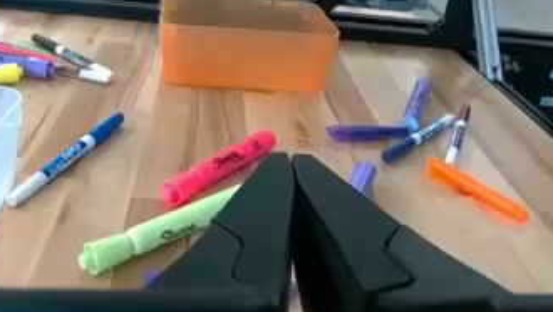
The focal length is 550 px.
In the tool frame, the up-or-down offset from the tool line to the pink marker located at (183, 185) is 13.6 centimeters down.
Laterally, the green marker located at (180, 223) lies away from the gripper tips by 5.4 centimeters to the left.
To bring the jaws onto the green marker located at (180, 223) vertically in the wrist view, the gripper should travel 14.2 centimeters down.
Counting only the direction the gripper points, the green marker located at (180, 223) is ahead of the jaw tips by 19.7 centimeters.
